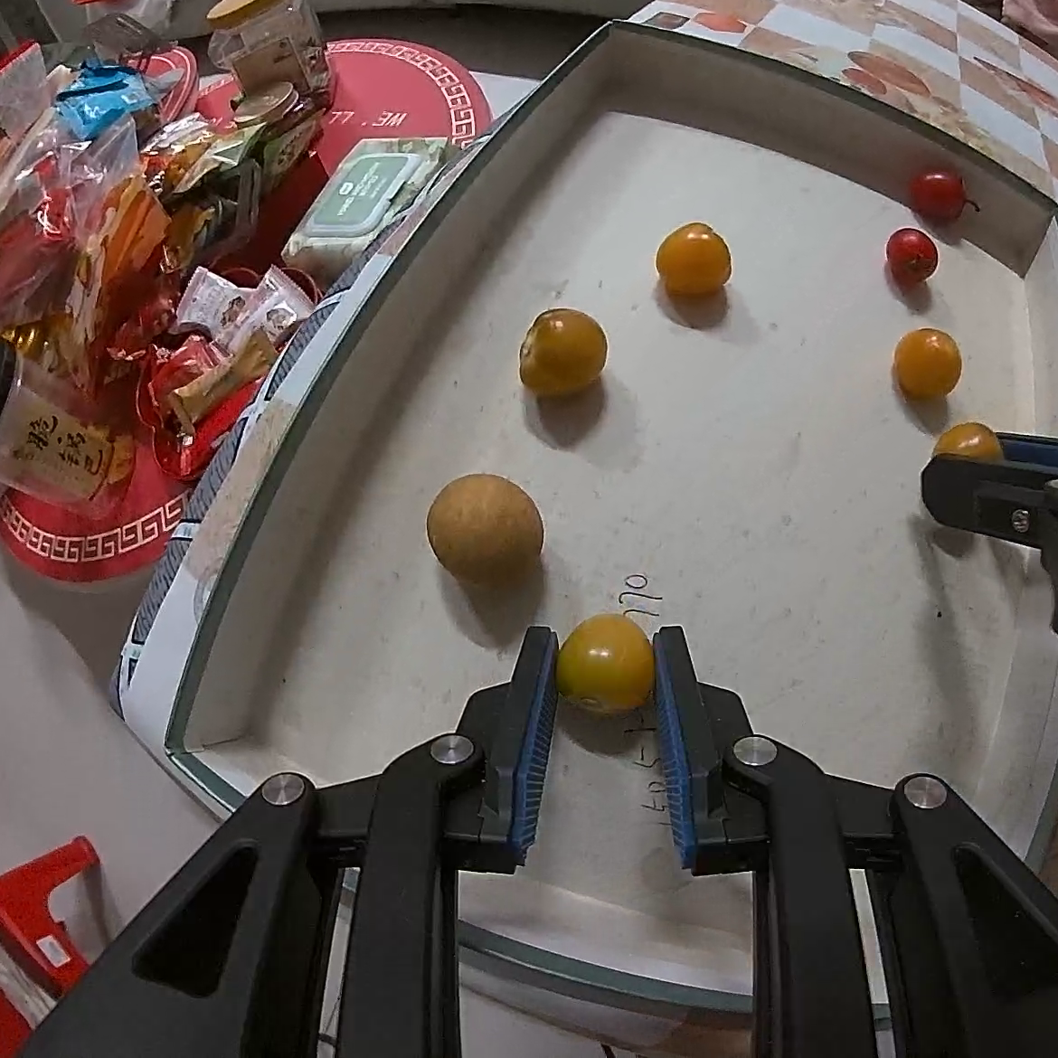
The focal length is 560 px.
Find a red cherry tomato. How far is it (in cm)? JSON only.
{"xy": [909, 247], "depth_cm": 15.7}
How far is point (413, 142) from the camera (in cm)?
37.1
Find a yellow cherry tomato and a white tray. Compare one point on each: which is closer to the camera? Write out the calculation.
Yellow cherry tomato: at (608, 664), depth ≈ 11.1 cm
White tray: at (733, 492), depth ≈ 14.3 cm
Compare the depths: 11.1 < 14.3
Answer: yellow cherry tomato
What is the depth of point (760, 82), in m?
0.176
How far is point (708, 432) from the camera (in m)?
0.148
